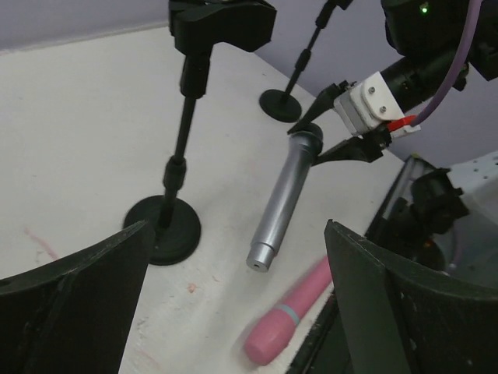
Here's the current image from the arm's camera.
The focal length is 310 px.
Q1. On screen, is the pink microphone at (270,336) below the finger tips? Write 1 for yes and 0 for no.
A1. 1

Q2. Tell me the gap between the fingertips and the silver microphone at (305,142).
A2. about 282 millimetres

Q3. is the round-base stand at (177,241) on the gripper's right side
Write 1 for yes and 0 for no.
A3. 0

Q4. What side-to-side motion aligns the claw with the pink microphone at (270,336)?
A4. right: 29 millimetres

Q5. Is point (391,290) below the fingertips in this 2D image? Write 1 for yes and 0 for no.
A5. 1

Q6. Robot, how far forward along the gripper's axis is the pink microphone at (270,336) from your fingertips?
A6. about 15 millimetres

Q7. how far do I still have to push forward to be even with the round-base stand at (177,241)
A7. about 135 millimetres

